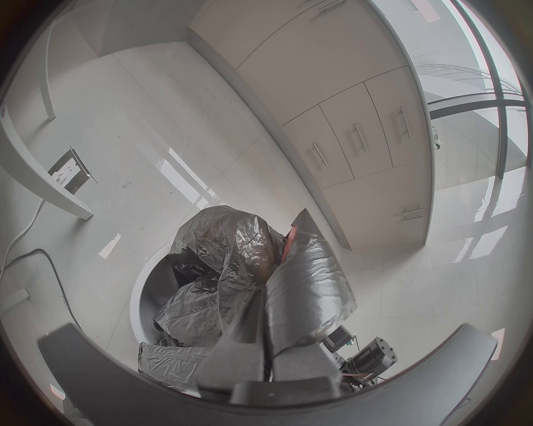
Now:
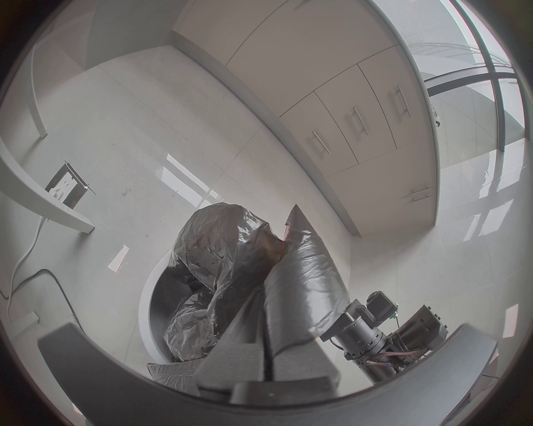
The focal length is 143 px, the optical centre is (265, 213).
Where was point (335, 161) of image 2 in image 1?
[332, 174]
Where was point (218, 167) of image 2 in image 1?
[217, 169]
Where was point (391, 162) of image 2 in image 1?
[387, 180]
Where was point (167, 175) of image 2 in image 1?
[169, 170]
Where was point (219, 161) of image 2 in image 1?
[219, 164]
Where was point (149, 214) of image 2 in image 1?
[146, 208]
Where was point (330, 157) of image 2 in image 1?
[327, 170]
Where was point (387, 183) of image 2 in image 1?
[380, 200]
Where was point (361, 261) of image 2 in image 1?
[348, 273]
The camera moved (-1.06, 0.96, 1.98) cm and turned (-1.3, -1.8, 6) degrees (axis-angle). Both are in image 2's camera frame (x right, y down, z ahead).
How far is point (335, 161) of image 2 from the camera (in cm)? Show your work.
Same point in image 1: (332, 174)
Lens distortion: too large to triangulate
Depth ≈ 74.0 cm
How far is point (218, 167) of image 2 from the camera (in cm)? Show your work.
Same point in image 1: (217, 169)
Lens distortion: small
Corrected for the turn = (217, 169) rotated by (1.3, 1.8, -6) degrees = (217, 171)
Disparity in y = 171 - 167 = 4 px, too small to triangulate
Depth ≈ 49.3 cm
